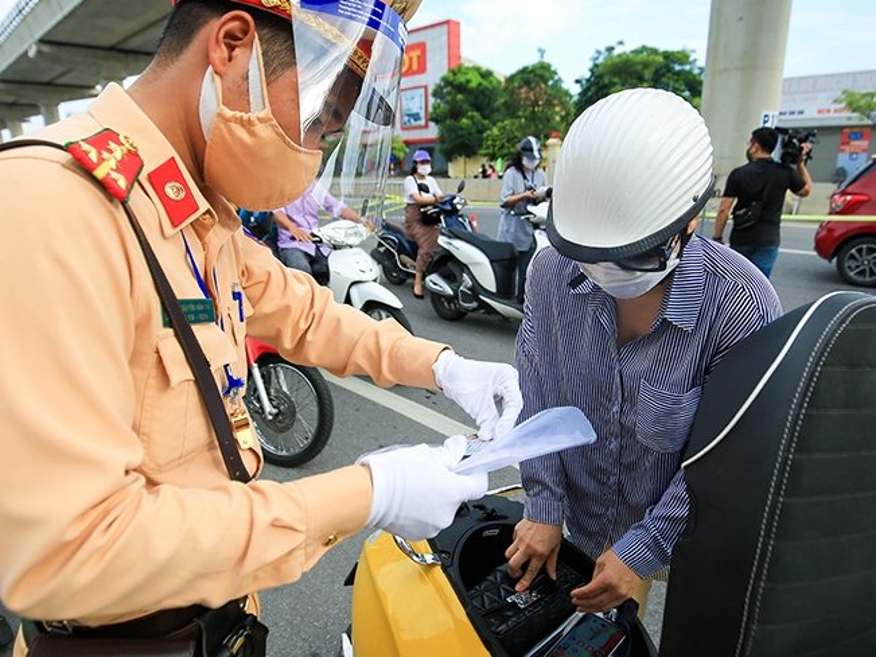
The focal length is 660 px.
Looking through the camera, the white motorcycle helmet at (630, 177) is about 85.3 cm away.
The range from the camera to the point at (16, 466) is 58.0 cm.
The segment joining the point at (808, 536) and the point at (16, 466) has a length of 72.7 cm.
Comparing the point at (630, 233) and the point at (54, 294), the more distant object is the point at (630, 233).
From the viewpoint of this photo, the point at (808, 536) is 62.2 cm away.
